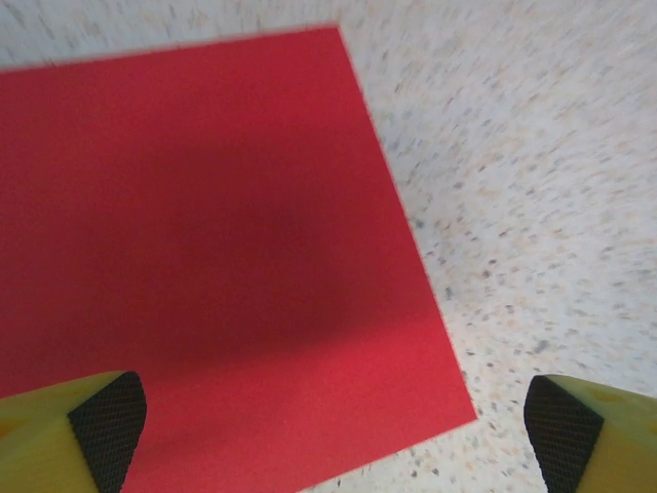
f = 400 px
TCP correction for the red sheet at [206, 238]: left 5.1 centimetres / up 0.3 centimetres
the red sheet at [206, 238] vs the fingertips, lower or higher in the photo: higher
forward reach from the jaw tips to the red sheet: 7.6 centimetres
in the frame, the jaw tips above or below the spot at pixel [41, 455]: above
